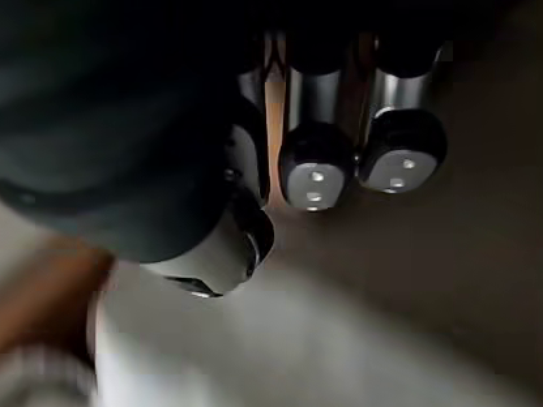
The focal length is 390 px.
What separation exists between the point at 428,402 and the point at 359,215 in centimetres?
6.9

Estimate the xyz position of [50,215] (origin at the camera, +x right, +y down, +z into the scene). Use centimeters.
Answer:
(-3.8, 0.2, 6.9)

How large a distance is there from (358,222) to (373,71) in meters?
0.07

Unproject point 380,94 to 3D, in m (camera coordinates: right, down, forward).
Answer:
(0.025, -0.025, 0.094)

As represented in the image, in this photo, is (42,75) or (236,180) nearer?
(42,75)

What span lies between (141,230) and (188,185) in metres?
0.01

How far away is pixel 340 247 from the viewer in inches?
5.62

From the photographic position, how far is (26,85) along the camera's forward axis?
5.2cm

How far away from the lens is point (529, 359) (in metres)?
0.10

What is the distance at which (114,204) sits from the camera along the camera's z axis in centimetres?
6.9

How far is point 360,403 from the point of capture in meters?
0.11

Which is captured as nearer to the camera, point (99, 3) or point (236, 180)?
point (99, 3)

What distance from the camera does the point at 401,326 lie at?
0.12 m

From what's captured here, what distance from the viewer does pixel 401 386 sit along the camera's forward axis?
0.353 ft

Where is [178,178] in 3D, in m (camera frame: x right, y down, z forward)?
(-0.017, -0.004, 0.071)

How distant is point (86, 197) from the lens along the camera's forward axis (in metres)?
0.07

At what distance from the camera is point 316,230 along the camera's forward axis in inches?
5.48

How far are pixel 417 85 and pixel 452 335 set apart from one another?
74mm

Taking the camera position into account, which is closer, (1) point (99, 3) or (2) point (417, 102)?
(1) point (99, 3)
